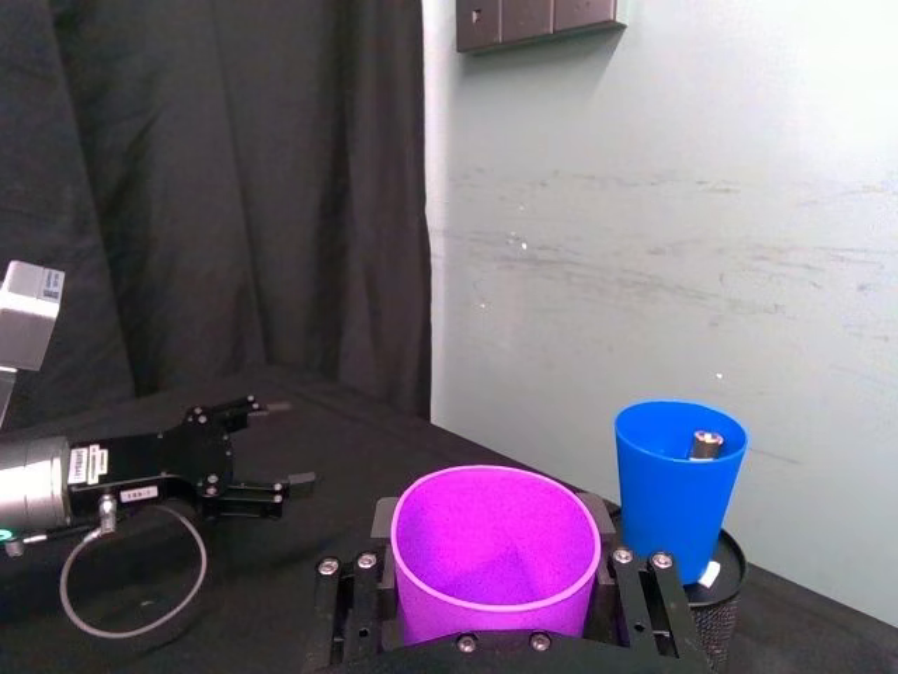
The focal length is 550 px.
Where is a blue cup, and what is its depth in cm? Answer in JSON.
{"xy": [675, 497], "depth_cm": 25.9}
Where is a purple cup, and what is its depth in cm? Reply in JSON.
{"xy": [497, 546], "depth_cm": 16.4}
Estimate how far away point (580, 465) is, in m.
0.911
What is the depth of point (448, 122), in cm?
93.5
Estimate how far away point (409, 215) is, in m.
0.955
